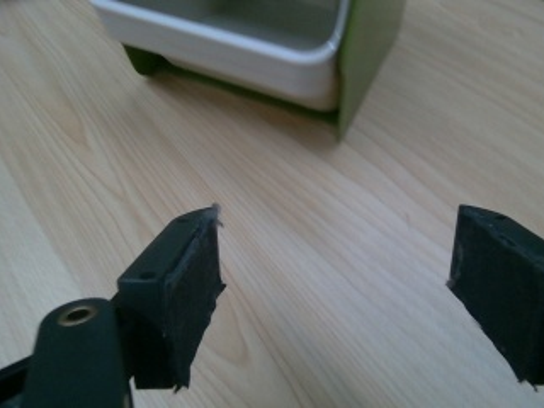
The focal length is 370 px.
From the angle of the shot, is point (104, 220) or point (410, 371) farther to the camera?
point (104, 220)

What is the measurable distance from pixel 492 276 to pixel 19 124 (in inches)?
10.34

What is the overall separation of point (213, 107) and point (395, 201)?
12.6 cm

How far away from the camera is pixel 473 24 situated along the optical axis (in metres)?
0.28

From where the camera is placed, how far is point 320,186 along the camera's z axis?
19.8cm

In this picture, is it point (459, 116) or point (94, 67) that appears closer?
point (459, 116)

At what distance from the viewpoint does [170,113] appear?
23.6 centimetres

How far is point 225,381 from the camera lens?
0.15 meters

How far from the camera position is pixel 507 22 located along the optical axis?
284mm

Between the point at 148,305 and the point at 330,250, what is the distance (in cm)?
11.9

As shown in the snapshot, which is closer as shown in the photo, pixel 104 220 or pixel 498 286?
pixel 498 286

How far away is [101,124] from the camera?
0.23m

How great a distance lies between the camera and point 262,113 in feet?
0.76

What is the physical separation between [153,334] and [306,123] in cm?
17.8

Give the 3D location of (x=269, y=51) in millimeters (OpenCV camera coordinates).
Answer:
(-1, -66, 160)

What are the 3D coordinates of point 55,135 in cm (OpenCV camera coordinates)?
(-12.7, -4.1, 22.9)

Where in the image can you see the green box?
[284, 43]

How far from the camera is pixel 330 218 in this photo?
0.611ft
